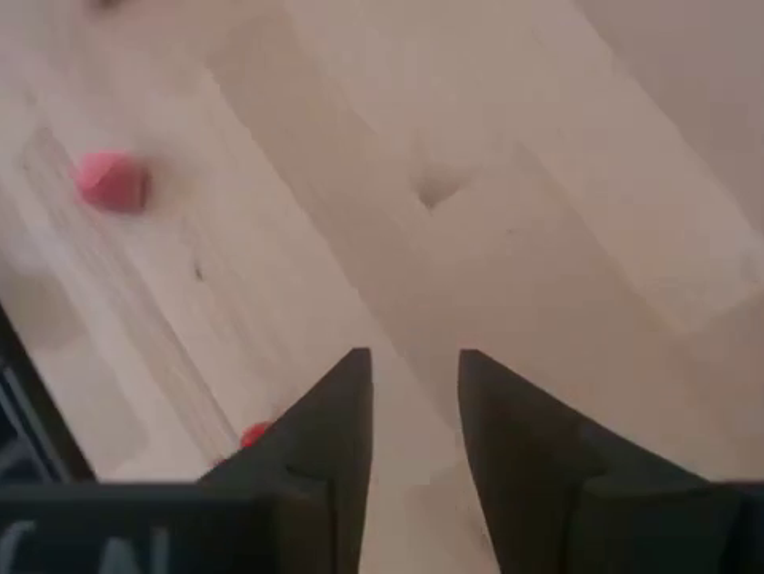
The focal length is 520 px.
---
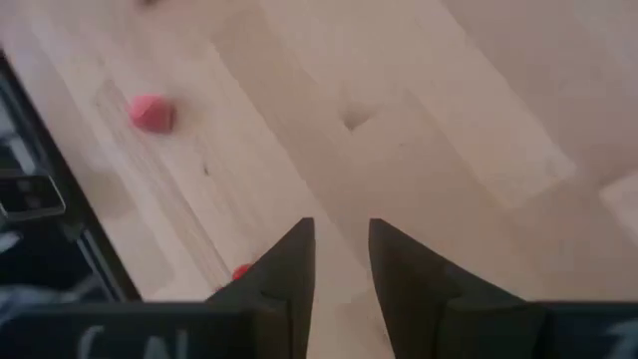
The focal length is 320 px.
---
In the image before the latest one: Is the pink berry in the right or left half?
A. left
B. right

A

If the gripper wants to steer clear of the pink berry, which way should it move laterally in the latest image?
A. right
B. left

A

